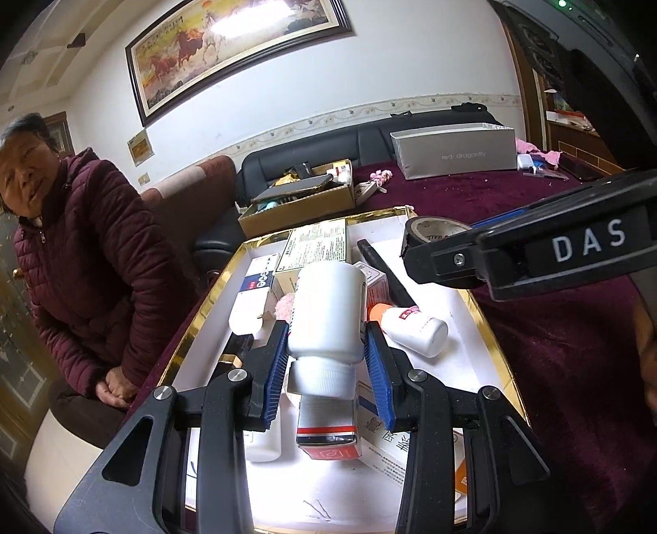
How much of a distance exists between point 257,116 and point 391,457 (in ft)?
6.515

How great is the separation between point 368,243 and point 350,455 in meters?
0.239

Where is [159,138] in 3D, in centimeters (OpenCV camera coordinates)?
(-148.4, -115.0, 167.8)

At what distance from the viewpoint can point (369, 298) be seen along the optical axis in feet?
0.674

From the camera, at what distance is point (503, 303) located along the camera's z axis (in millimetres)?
181

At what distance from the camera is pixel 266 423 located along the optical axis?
65 mm

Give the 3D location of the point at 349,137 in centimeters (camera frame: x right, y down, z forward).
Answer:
(14.7, -80.9, 142.2)

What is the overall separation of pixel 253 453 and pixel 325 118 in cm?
185.2

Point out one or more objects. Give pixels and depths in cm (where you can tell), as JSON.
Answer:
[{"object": "white plastic bottle", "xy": [327, 312], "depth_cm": 10.0}, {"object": "gold-rimmed white box", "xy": [485, 330], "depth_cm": 12.7}, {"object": "tape roll", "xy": [425, 238]}]

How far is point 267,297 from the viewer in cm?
22.3

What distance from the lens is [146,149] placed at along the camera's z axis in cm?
173.6

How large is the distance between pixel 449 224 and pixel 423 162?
0.407 metres

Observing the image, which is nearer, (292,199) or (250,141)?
(292,199)

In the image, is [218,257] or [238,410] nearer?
[238,410]

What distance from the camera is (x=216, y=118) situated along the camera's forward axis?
1591 millimetres

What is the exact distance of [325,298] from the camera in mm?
103

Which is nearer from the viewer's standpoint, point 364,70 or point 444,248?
point 444,248

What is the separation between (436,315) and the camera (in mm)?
195
